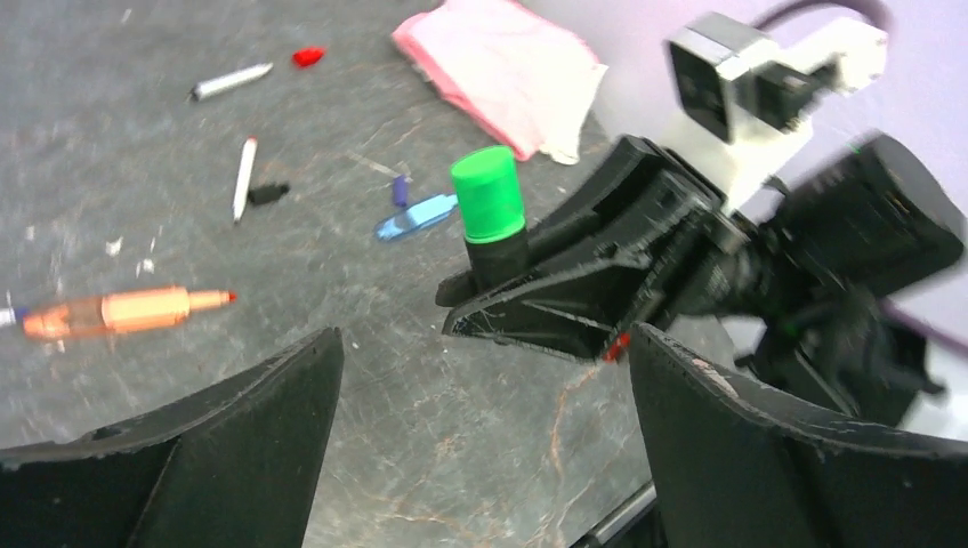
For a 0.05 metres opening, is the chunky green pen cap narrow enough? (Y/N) Y
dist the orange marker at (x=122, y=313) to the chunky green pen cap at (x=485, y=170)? Around 0.282 metres
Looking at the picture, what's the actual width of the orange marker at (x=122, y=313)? Around 0.027 metres
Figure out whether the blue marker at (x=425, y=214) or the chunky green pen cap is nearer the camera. The chunky green pen cap
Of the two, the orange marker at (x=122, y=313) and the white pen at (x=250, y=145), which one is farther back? The white pen
